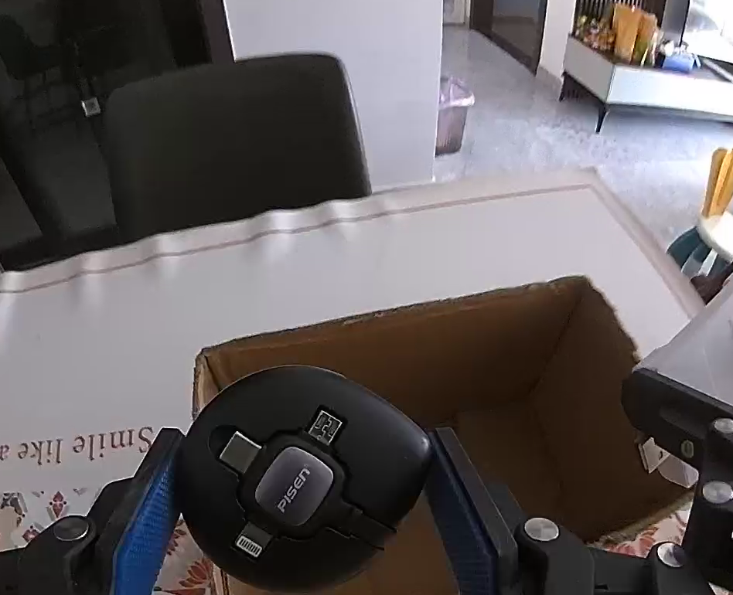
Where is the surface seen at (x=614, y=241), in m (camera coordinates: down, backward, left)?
(-0.069, -0.517, -0.301)

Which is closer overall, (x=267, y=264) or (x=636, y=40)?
(x=267, y=264)

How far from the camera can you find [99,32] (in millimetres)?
1030

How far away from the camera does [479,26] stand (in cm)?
311.5

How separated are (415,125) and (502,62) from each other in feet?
5.606

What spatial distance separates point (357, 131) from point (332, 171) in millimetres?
70

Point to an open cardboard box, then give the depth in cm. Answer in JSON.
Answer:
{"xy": [504, 364], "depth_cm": 30.7}

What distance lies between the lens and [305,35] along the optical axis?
1144 millimetres

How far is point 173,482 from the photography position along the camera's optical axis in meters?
0.095

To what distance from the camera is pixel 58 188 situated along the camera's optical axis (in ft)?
4.414

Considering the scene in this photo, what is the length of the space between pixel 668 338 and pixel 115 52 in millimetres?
1424

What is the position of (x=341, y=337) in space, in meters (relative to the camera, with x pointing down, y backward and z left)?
(0.021, -0.245, 0.013)

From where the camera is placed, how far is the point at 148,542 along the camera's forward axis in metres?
0.077

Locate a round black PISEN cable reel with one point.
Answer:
(307,487)

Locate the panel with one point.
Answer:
(728, 337)

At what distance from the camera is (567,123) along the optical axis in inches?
85.71

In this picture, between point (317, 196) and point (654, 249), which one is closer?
point (654, 249)

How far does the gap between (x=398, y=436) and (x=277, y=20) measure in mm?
1265

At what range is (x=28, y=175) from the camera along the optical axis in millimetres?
1256

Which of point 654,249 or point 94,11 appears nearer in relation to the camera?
point 654,249
